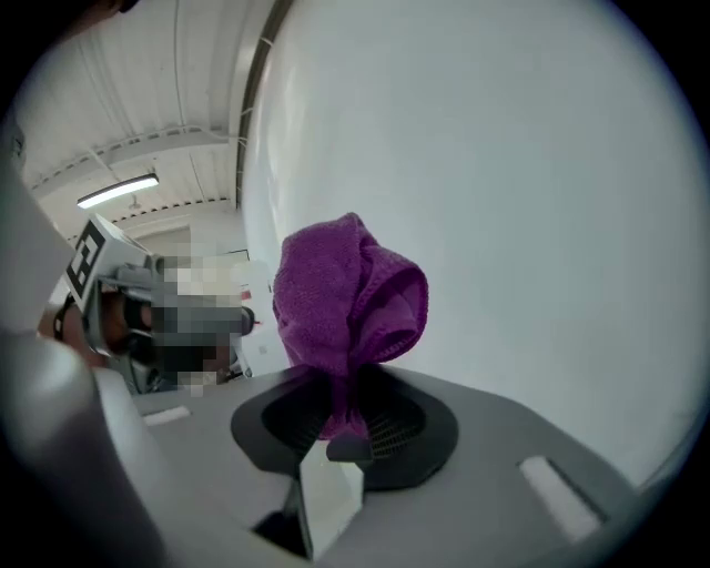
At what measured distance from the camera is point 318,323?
0.086 m

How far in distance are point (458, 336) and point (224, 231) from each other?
4.129 m

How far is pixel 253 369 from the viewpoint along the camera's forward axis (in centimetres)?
108.1

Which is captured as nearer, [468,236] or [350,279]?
[350,279]

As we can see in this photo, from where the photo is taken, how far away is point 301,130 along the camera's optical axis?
14.93 inches

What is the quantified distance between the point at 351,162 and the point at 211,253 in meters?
3.880

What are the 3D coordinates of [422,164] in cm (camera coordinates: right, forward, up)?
(8.3, 17.6, 14.6)

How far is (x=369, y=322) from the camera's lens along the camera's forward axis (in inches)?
3.73

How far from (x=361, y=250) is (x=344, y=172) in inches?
10.59

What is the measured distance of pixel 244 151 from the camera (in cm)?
167.5

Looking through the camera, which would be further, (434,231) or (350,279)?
(434,231)

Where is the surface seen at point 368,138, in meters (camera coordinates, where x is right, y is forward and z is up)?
(0.022, 0.223, 0.233)

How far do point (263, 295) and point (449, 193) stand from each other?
1.350 m

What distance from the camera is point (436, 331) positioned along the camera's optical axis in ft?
0.701

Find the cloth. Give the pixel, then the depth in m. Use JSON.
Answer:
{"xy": [348, 302], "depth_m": 0.093}

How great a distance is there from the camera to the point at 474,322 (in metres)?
0.171

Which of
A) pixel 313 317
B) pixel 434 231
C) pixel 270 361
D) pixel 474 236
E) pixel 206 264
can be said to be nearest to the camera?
pixel 313 317

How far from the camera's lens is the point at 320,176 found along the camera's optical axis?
0.354 m
